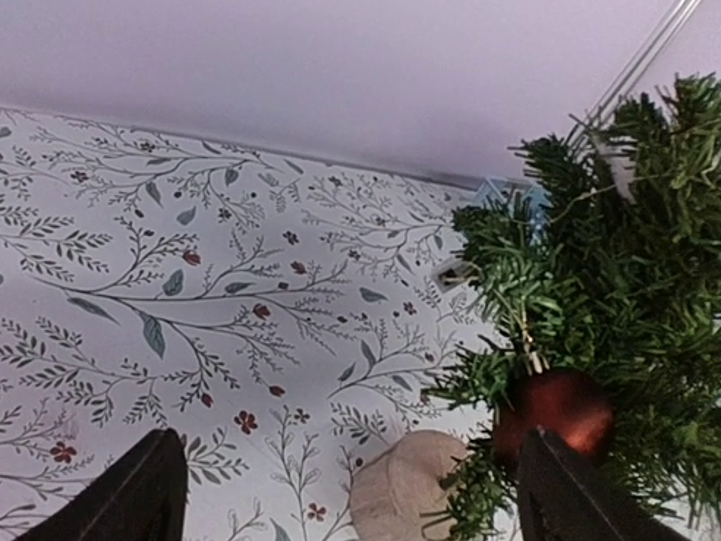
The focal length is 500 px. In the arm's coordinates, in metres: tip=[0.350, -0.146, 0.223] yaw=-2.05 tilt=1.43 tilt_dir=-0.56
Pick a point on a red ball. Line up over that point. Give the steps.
Red ball: at (563, 403)
Where the gripper would land: below the picture
Offset right in the picture ≈ 0.092 m
Offset up in the picture ≈ 0.043 m
Picture right, in the arm's axes = (cos(yaw), sin(yaw)) = (cos(-2.05), sin(-2.05)) = (-0.461, -0.887)
Picture up, in the arm's axes = (-sin(yaw), cos(yaw)) = (0.887, -0.461)
Move = offset right · picture right + offset up · picture up = 0.092 · (-0.461, -0.887) + 0.043 · (0.887, -0.461) = (-0.004, -0.101) m
Target = tip + move = (0.350, -0.146) + (-0.004, -0.101) = (0.346, -0.247) m
Distance to move = √((-0.004)² + (-0.101)²) = 0.101 m
Lined up already (within 0.02 m)? 0.101 ≥ 0.02, so no
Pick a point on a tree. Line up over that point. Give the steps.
Tree: at (663, 241)
Where the gripper would land: below the picture
Offset right in the picture ≈ 0.107 m
Offset up in the picture ≈ 0.080 m
Picture right, in the arm's axes = (cos(yaw), sin(yaw)) = (cos(-2.05), sin(-2.05)) = (-0.461, -0.887)
Picture up, in the arm's axes = (-sin(yaw), cos(yaw)) = (0.887, -0.461)
Move = offset right · picture right + offset up · picture up = 0.107 · (-0.461, -0.887) + 0.080 · (0.887, -0.461) = (0.022, -0.132) m
Target = tip + move = (0.350, -0.146) + (0.022, -0.132) = (0.372, -0.278) m
Distance to move = √(0.022² + (-0.132)²) = 0.134 m
Lined up already (within 0.02 m)? 0.134 ≥ 0.02, so no
